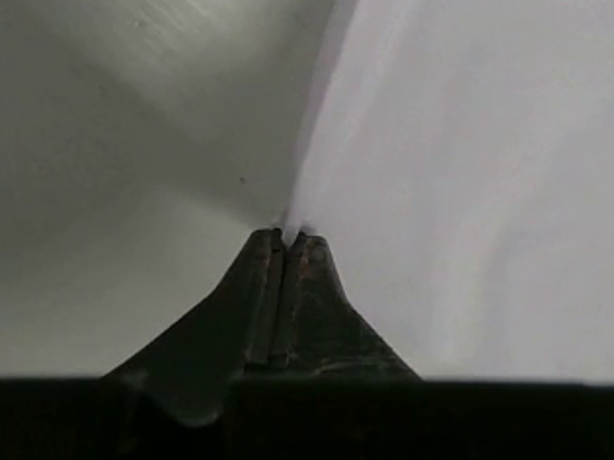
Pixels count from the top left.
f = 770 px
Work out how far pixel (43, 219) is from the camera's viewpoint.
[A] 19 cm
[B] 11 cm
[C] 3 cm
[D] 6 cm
[A] 19 cm
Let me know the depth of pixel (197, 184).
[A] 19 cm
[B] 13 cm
[A] 19 cm
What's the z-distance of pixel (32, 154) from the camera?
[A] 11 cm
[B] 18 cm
[B] 18 cm
